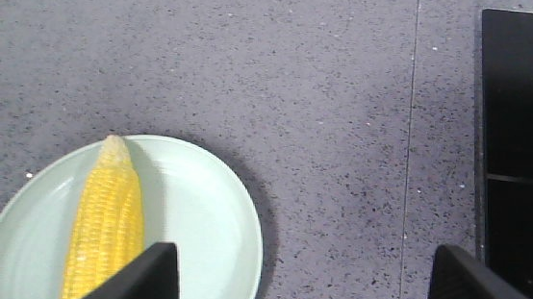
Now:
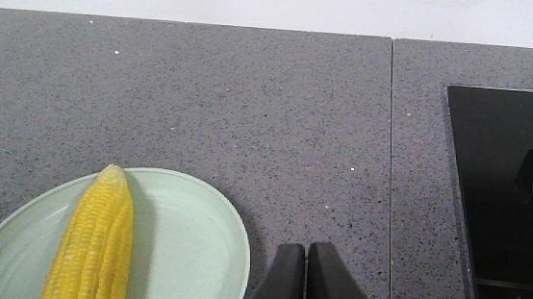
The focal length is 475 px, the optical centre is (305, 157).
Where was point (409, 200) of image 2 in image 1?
[428, 164]
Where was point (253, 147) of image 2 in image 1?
[261, 96]
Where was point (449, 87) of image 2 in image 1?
[484, 11]
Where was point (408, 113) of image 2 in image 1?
[434, 47]
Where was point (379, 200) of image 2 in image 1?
[396, 163]
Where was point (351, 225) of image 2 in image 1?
[365, 194]
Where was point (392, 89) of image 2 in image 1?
[417, 13]
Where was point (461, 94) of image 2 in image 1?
[497, 21]
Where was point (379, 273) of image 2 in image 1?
[393, 251]
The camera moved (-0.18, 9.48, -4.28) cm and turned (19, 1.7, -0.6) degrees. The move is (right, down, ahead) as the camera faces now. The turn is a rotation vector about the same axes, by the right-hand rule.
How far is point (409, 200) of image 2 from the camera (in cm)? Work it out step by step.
Same point in image 1: (428, 164)
Lens distortion: small
Corrected for the turn = (428, 164) rotated by (-19, -1.7, 0.6) degrees = (419, 329)
Disparity in y = 329 − 200 = 129 px
Pixels from centre = 329 − 157 = 172 px
Depth = (focal length × move down − pixels from centre × move ahead) / disparity = (475 × 9.48 − 172 × (-4.28)) / 129 = (4503 − (-736.16)) / 129 = 5239.16 / 129 = 40.6 cm
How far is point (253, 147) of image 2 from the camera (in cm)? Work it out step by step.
Same point in image 1: (261, 96)
Lens distortion: small
Corrected for the turn = (261, 96) rotated by (-19, -1.7, 0.6) degrees = (246, 255)
Disparity in y = 255 − 147 = 108 px
Pixels from centre = 255 − 157 = 98 px
Depth = (focal length × move down − pixels from centre × move ahead) / disparity = (475 × 9.48 − 98 × (-4.28)) / 108 = (4503 − (-419.44)) / 108 = 4922.44 / 108 = 45.6 cm
